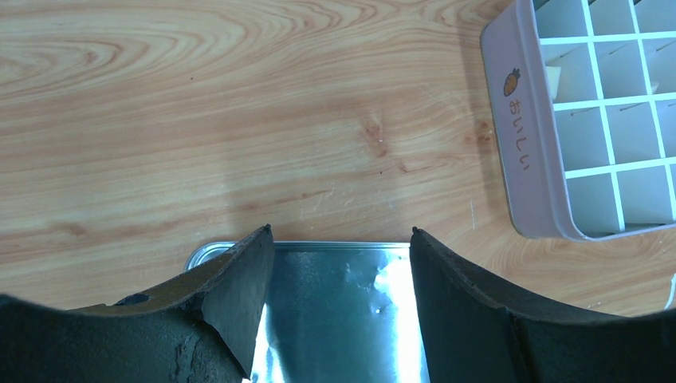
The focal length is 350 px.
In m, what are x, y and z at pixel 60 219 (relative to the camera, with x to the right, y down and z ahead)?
(-0.180, 0.015, 0.216)

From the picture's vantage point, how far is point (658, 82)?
27.0 cm

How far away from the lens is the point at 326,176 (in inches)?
9.76

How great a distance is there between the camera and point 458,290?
0.089 m

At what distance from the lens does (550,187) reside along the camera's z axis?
227 mm

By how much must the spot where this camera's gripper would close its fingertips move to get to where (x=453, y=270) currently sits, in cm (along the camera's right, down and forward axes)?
(3.2, 0.4, -5.2)

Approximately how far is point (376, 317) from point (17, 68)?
28.8 centimetres

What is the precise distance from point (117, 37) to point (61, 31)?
33 millimetres

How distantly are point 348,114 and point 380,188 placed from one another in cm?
6.0

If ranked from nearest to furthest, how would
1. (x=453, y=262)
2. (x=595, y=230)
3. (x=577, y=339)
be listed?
(x=577, y=339) → (x=453, y=262) → (x=595, y=230)

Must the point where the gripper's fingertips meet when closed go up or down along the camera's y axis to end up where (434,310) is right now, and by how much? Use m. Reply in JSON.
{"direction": "down", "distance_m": 0.019}

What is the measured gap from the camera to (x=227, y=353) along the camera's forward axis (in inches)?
3.50

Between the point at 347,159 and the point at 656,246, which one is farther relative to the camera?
the point at 656,246

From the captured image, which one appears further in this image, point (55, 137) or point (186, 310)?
point (55, 137)

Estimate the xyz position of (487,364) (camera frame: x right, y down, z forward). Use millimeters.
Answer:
(30, 36, 72)

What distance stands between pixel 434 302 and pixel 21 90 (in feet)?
0.911

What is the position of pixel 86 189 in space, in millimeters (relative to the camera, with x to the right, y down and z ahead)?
(-166, -4, 220)

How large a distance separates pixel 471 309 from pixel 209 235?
0.631 ft

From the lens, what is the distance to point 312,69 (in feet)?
0.829

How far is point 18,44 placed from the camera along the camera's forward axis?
0.721 feet

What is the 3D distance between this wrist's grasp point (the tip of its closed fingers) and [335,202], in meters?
0.099

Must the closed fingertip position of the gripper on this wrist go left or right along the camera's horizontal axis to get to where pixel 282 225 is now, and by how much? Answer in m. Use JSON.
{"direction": "left", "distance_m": 0.041}

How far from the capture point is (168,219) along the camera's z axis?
22.7cm

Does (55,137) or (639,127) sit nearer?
(55,137)

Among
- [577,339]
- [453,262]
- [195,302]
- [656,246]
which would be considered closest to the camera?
[577,339]

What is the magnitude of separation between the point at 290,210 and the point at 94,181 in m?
0.128

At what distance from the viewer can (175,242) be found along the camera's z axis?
0.227 metres
